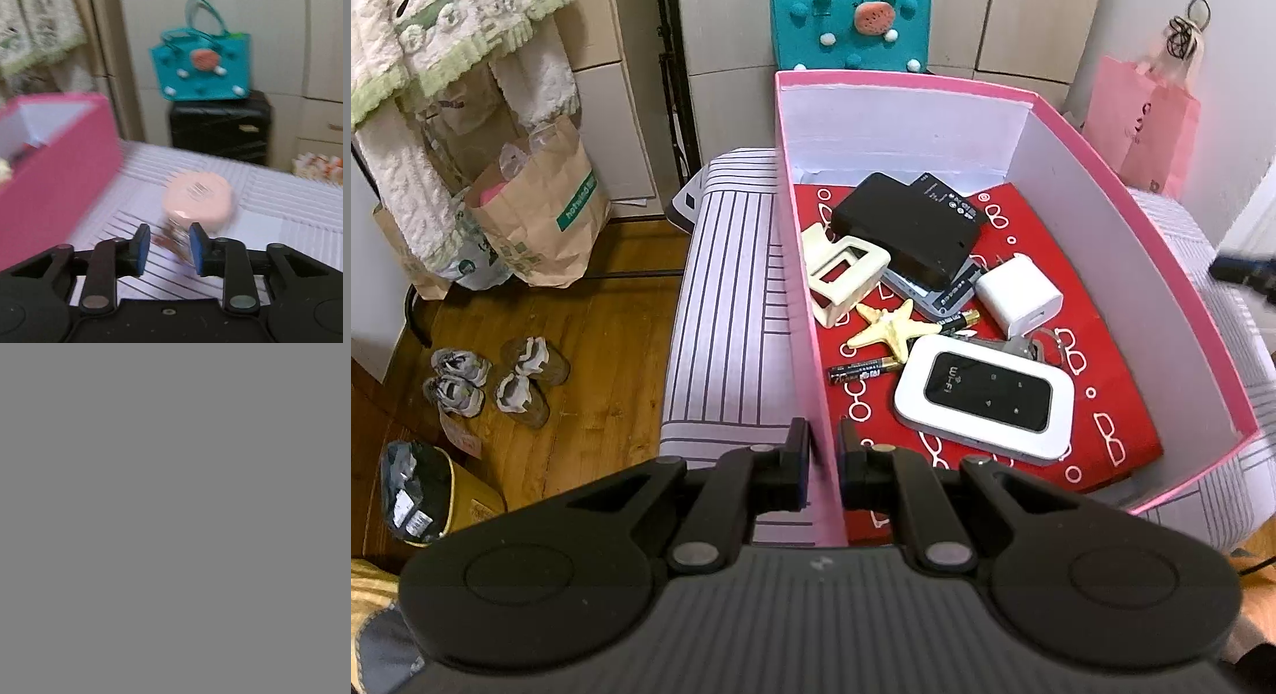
camera-to-teal bag @ (202,66) distance - 71.4 cm
nearer item, the spot at (77,185) vs the black suitcase @ (220,126) - the spot at (77,185)
the round pink case @ (197,202) camera distance - 24.6 cm
range the spot at (45,137) to the teal bag @ (202,66) - 52.0 cm
the pink box @ (18,190) depth value - 19.1 cm
Euclidean the round pink case @ (197,202)–the black suitcase @ (220,126) - 59.7 cm
the spot at (45,137) depth from viewpoint - 39.4 cm
estimated 3D distance, the pink box @ (18,190) to the spot at (247,238) - 22.9 cm
